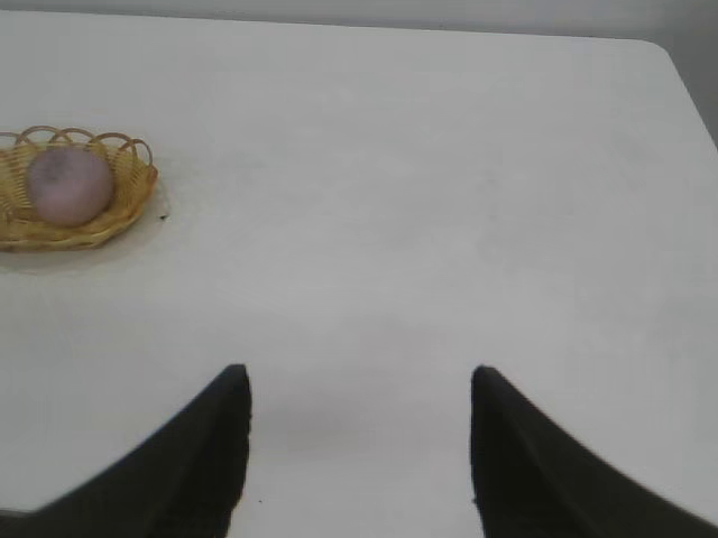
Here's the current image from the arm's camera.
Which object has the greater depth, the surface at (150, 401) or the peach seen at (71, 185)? The peach seen at (71, 185), it's more distant.
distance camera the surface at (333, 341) It's roughly 398 mm from the lens.
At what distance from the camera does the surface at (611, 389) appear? Looks like 373 mm.
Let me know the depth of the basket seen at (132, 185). I'd say 470 mm.
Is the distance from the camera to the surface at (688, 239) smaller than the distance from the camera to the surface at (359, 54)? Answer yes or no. Yes
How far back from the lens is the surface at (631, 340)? Around 397 mm.
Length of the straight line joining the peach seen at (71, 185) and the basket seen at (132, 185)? Close to 48 mm.
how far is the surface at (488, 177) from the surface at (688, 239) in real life 165 mm
